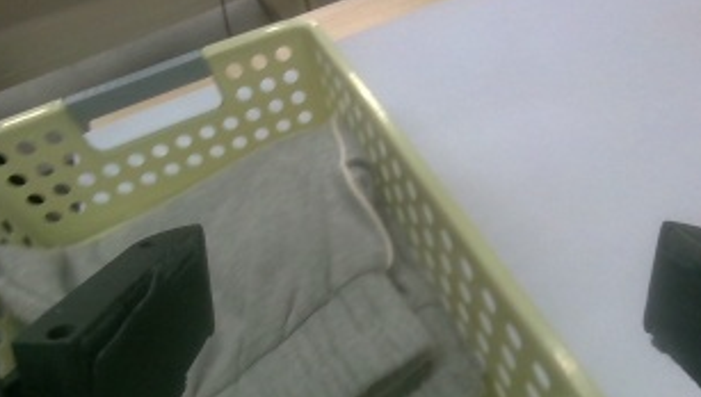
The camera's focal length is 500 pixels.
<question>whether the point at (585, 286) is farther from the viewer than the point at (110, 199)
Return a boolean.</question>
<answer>False</answer>
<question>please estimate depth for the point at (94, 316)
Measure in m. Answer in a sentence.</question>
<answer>The point at (94, 316) sits about 0.066 metres away.</answer>
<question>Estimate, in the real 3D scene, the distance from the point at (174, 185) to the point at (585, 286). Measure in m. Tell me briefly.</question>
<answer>Somewhere around 0.251 metres.</answer>
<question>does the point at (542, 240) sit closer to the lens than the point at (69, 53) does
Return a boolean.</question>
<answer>True</answer>
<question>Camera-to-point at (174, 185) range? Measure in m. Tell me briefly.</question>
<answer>0.324 metres or so.</answer>
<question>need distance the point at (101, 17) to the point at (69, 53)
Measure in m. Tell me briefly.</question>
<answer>Straight line: 0.130 metres.</answer>
